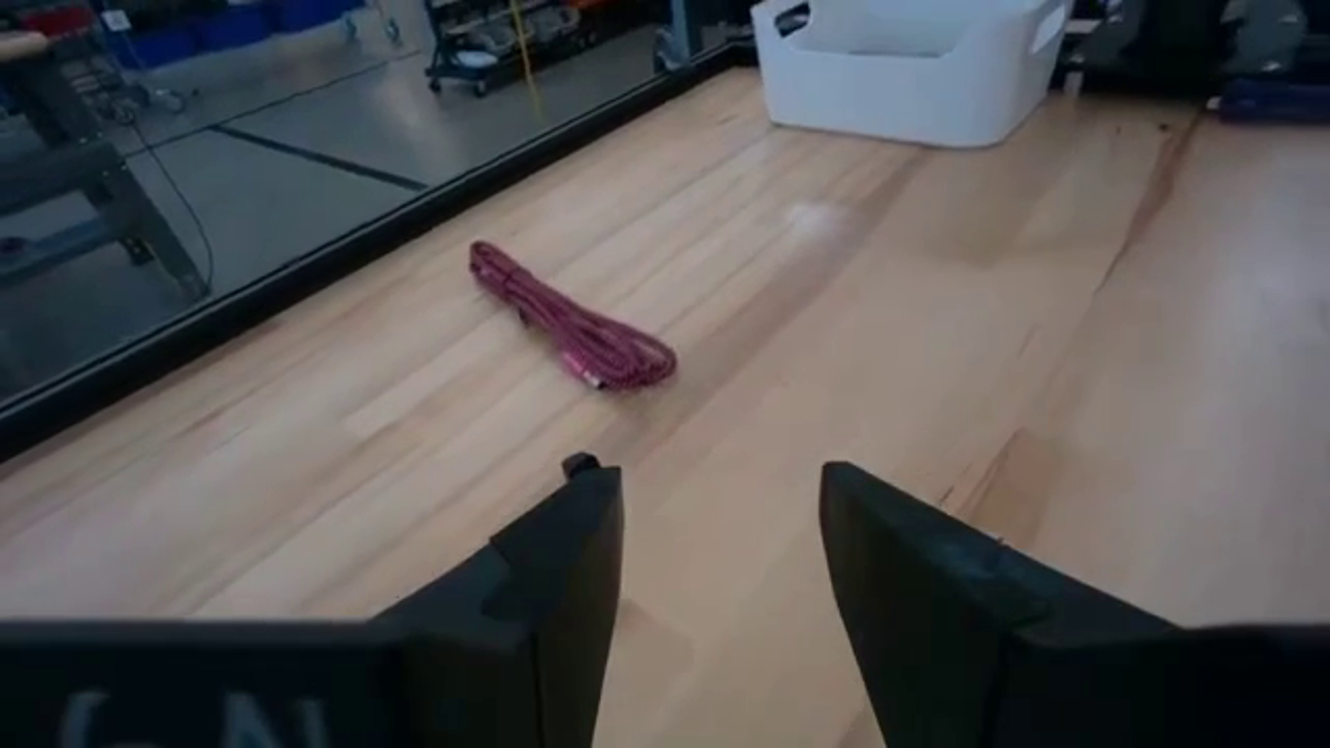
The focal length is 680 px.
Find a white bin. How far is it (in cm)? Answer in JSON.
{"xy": [921, 71], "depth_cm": 42.3}
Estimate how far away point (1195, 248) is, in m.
0.320
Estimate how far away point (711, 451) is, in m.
0.260
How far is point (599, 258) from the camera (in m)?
0.398
